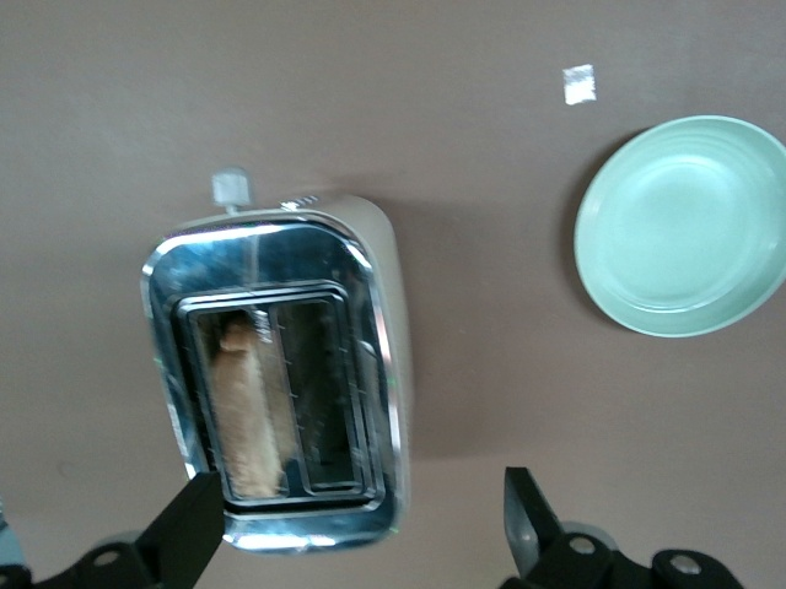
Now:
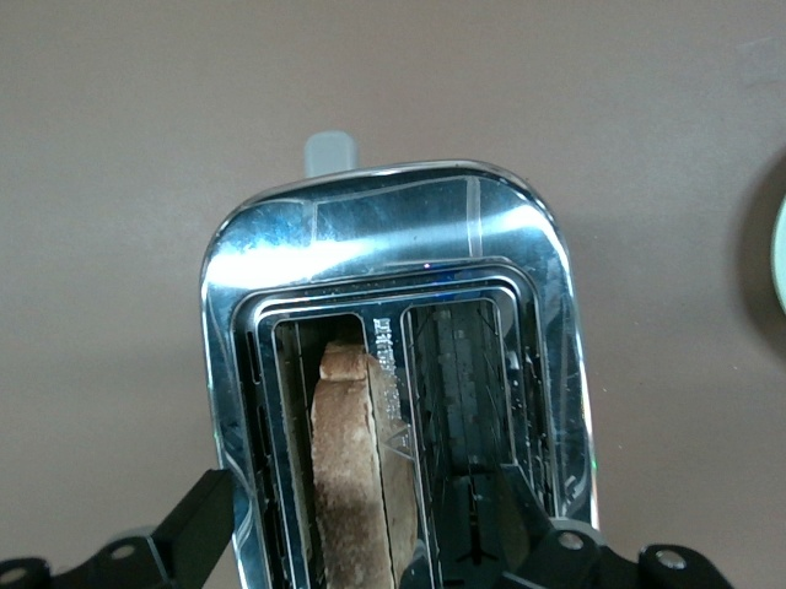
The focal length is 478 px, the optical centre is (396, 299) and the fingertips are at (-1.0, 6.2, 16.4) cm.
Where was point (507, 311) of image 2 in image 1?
[338, 307]
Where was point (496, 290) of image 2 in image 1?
[330, 296]
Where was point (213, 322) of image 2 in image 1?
[157, 310]
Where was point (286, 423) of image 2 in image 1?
[207, 374]
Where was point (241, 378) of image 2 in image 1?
[176, 346]
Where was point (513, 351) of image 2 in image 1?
[343, 331]
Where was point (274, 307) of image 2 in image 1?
[195, 303]
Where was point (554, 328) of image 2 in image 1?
[363, 319]
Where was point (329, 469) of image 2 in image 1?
[224, 405]
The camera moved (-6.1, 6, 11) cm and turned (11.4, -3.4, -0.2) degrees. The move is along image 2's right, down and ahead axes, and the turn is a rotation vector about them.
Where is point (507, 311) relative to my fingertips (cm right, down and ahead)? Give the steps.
In image 1: (338, 307)
Lens distortion: small
Without the rotation = (338, 307) rotated by (-11.4, 3.4, 0.2) degrees = (365, 403)
Shift in x = 365 − 507 = -142 px
Pixels from centre = 365 − 396 = -31 px
Depth = (focal length × move right − pixels from centre × move ahead) / shift = (478 × (-6.1) − (-31) × 11) / (-142) = (-2915.8 − (-341)) / (-142) = -2574.8 / (-142) = 18.1 cm
Right of the camera = (x − centre x) × depth / focal length = (507 − 396) × 18.1 / 478 = 4.2 cm
Down from the camera = (y − centre y) × depth / focal length = (311 − 299) × 18.1 / 478 = 0.5 cm
Offset = (right, down, depth) − fingertips = (4.2, 0.5, 18.1) − (-1.0, 6.2, 16.4) = (5.2, -5.7, 1.7) cm
Between the fingers? no
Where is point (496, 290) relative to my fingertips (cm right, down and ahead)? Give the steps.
In image 1: (330, 296)
Lens distortion: small
Without the rotation = (330, 296) rotated by (-11.4, 3.4, 0.2) degrees = (358, 392)
Shift in x = 358 − 496 = -138 px
Pixels from centre = 358 − 396 = -38 px
Depth = (focal length × move right − pixels from centre × move ahead) / shift = (478 × (-6.1) − (-38) × 11) / (-138) = (-2915.8 − (-418)) / (-138) = -2497.8 / (-138) = 18.1 cm
Right of the camera = (x − centre x) × depth / focal length = (496 − 396) × 18.1 / 478 = 3.8 cm
Down from the camera = (y − centre y) × depth / focal length = (290 − 299) × 18.1 / 478 = -0.3 cm
Offset = (right, down, depth) − fingertips = (3.8, -0.3, 18.1) − (-1.0, 6.2, 16.4) = (4.8, -6.5, 1.7) cm
Between the fingers? no
